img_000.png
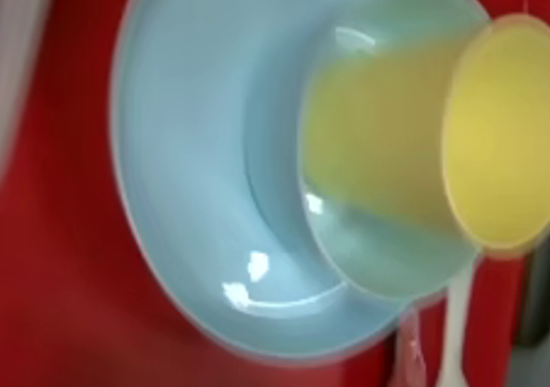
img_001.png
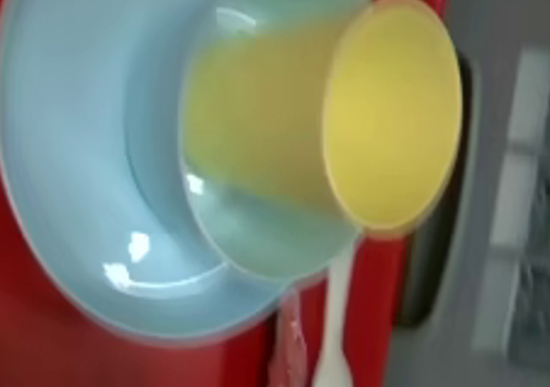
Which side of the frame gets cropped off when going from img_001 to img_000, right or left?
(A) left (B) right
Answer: (B)
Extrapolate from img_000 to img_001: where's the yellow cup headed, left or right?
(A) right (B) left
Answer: (B)
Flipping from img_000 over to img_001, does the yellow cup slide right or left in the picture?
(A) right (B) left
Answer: (B)
